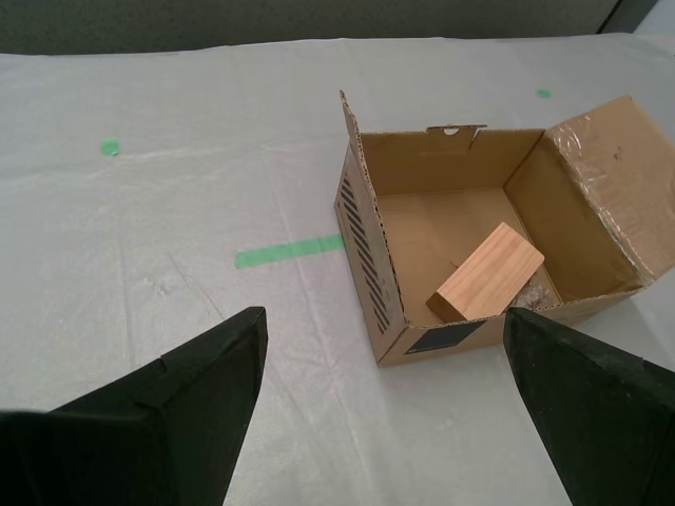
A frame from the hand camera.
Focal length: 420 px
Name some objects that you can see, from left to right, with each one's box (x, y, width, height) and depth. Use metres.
1. cardboard box: [335, 94, 340, 272], 0.407 m
2. wooden block: [427, 222, 117, 101], 0.420 m

